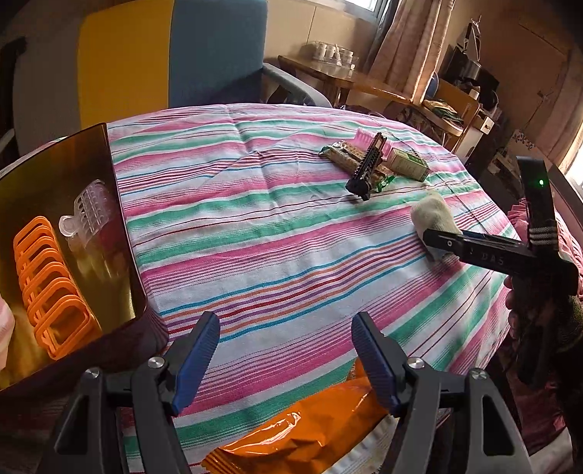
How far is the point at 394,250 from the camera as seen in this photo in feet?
0.757

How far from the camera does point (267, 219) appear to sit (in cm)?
22.3

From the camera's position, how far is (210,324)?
0.101 m

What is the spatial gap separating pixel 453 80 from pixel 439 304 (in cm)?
230.7

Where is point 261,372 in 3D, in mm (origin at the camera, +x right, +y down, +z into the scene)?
(-18, 85, 130)

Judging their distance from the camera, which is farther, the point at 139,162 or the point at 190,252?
the point at 139,162

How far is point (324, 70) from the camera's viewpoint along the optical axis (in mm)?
811

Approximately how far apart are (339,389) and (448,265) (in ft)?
0.717

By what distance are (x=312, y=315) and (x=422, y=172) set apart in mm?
328

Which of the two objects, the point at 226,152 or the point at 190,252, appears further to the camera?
the point at 226,152

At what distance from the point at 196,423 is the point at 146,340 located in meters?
0.058

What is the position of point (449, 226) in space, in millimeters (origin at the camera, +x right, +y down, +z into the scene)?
(171, -13, 217)

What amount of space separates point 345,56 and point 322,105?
0.900 m

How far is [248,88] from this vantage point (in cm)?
82.0

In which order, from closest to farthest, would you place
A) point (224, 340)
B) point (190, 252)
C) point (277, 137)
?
point (224, 340), point (190, 252), point (277, 137)

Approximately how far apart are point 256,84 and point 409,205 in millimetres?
838

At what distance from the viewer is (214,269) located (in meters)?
0.175

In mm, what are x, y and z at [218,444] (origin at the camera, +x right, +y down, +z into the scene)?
(-42, 120, 93)

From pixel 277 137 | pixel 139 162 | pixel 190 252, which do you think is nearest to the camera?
pixel 190 252

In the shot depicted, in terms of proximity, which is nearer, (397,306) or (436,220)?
(397,306)

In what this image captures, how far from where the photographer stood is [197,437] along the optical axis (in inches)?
3.67

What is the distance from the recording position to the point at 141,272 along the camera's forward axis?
0.513 feet

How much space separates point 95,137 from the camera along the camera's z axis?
0.203 meters
